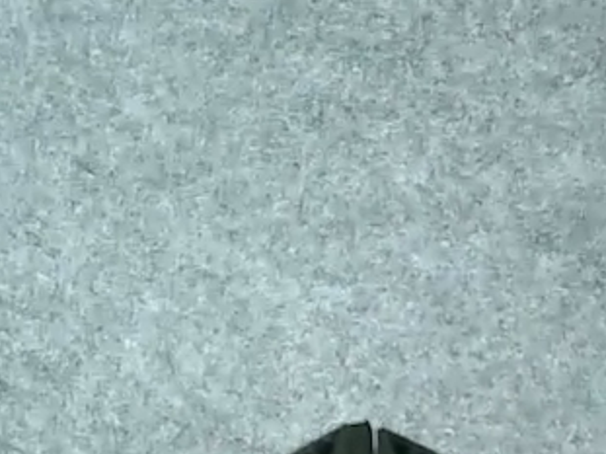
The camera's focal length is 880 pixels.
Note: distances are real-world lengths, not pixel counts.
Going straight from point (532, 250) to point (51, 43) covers 176mm.
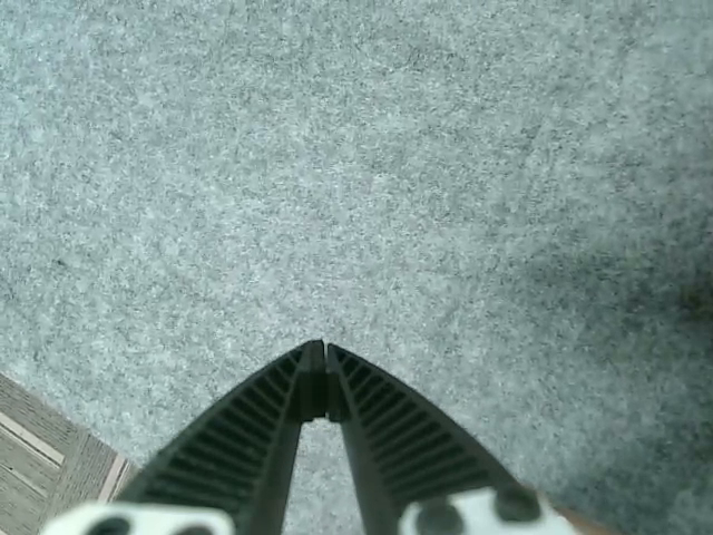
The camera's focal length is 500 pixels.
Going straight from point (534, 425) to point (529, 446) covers 9mm.
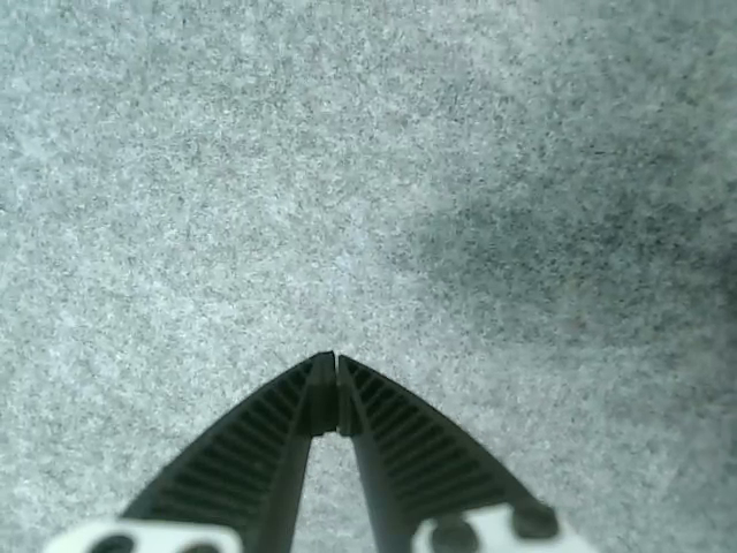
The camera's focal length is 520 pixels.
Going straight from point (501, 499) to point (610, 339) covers 116mm.
